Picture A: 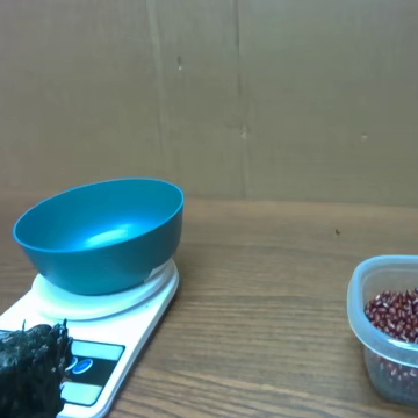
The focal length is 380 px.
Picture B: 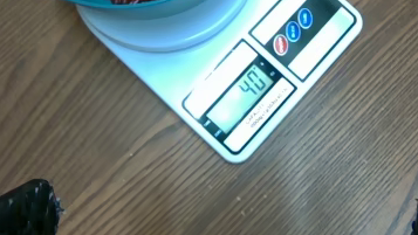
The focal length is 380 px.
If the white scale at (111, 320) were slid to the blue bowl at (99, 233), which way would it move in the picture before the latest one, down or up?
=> up
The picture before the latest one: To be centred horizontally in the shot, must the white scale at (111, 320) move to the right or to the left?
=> right
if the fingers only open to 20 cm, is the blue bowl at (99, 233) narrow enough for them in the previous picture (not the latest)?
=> yes
